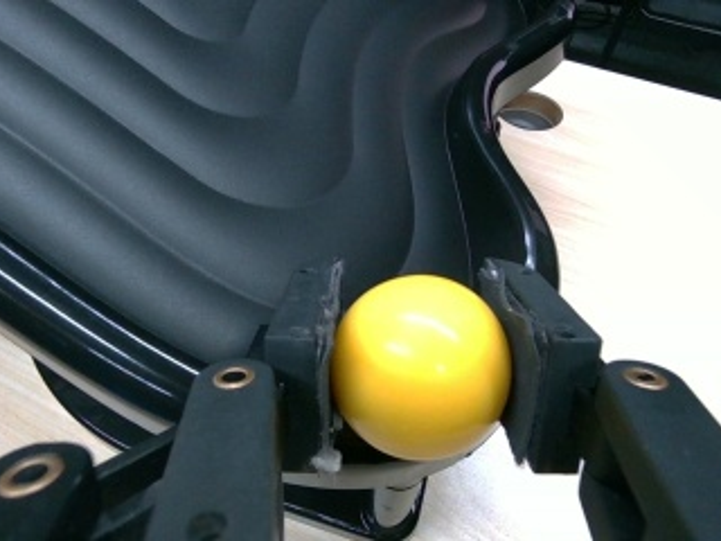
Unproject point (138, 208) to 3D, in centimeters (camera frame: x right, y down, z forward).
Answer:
(-4.8, -1.4, 10.7)

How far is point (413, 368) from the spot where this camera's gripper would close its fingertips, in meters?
0.032

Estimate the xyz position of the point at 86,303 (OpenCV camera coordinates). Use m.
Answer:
(-0.048, 0.006, 0.086)

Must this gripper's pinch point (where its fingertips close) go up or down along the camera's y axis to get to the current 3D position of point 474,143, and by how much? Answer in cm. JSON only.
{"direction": "up", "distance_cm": 4.9}

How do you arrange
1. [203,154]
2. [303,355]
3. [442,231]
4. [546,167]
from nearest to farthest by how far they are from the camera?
[303,355], [203,154], [442,231], [546,167]

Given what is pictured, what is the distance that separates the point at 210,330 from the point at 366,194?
0.064m

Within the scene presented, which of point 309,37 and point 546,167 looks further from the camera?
point 546,167

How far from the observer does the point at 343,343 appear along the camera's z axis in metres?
0.086

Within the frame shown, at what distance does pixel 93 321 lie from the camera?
85 mm

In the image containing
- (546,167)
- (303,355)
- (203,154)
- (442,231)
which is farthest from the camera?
(546,167)

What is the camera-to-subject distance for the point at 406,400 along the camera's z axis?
80mm

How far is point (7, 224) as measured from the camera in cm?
8.8

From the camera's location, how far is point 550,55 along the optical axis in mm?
196

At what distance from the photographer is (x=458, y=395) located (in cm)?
8.1

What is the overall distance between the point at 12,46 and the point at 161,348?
89 millimetres

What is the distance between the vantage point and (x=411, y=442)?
82mm

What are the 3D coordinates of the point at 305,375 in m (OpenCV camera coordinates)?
(-0.008, 0.016, 0.074)

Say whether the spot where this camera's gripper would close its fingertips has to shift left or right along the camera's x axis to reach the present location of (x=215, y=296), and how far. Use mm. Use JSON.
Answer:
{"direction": "left", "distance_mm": 39}

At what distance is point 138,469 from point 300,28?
14.3cm

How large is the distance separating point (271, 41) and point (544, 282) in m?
0.114

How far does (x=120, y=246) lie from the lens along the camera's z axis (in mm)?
93

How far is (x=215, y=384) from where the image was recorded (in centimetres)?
6.9

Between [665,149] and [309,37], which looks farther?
[665,149]

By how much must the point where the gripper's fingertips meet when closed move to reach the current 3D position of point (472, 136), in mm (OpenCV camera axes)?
(26, -52, 47)

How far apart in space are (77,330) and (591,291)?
0.805ft

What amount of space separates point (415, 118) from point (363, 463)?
11.9 centimetres

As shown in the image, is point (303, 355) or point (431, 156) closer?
point (303, 355)
